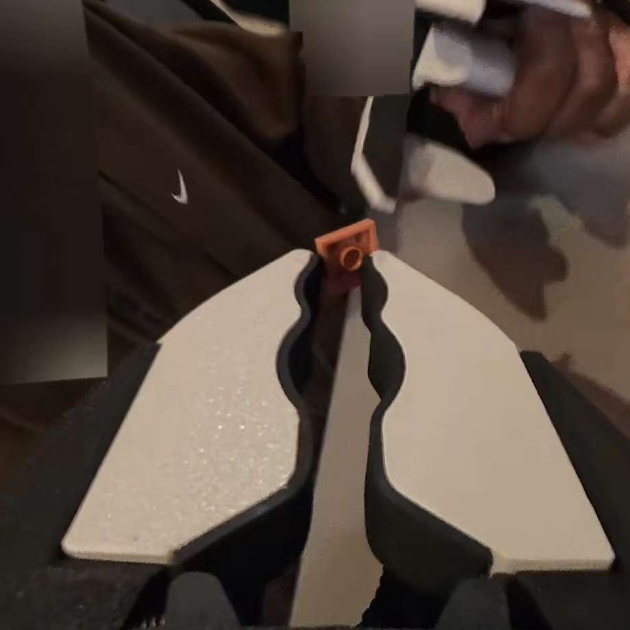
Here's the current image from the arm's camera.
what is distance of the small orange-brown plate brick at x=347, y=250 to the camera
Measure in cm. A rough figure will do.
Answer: 14
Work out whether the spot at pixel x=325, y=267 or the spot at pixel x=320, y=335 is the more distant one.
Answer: spot at pixel x=320, y=335
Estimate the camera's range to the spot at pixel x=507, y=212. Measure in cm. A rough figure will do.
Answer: 34
